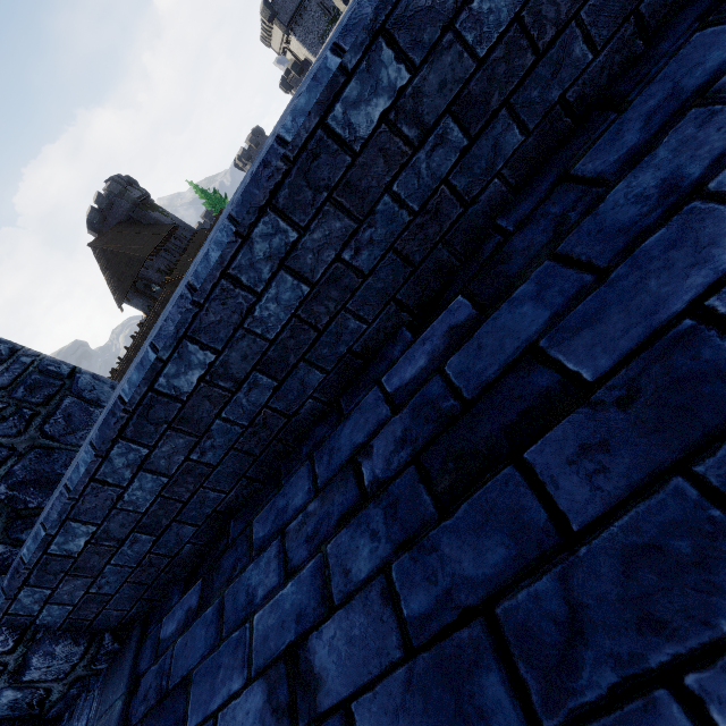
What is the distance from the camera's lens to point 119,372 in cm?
3728

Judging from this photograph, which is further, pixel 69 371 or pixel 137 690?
pixel 69 371

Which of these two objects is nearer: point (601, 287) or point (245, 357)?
point (601, 287)

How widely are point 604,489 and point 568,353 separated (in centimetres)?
44

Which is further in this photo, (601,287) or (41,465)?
(41,465)

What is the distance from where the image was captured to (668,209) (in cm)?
117

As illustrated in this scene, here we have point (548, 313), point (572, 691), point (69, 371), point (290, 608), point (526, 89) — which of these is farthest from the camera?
point (69, 371)

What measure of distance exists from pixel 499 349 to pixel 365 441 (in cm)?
81

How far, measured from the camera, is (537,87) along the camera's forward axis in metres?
1.53

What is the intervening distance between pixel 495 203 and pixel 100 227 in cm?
6189

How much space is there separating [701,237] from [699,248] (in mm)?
38

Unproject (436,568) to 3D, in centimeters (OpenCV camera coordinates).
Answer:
(24, 68, 120)

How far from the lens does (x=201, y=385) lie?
6.35 feet

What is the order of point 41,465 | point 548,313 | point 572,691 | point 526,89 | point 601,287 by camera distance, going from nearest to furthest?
point 572,691 → point 601,287 → point 548,313 → point 526,89 → point 41,465

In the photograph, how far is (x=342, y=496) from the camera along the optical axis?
1.78 metres

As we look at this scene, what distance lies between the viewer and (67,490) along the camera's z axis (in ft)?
7.00

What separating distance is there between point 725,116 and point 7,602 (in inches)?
179

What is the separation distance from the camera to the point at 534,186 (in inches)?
66.8

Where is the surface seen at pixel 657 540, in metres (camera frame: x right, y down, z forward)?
(0.66, 0.40, 0.82)

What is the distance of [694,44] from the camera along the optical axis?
1353 millimetres

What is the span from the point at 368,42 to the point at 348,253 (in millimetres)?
771

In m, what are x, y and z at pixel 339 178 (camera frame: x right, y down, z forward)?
(-0.10, -0.79, 1.55)

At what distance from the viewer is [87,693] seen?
3.13 metres
